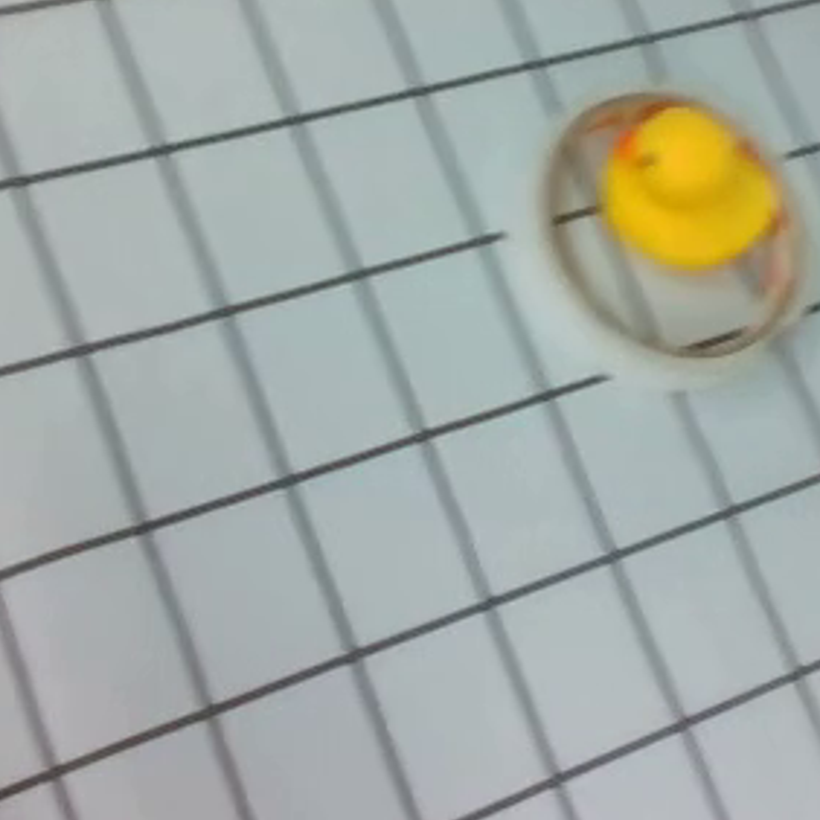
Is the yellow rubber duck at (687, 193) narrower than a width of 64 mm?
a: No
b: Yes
b

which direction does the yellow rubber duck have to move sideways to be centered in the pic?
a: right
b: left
b

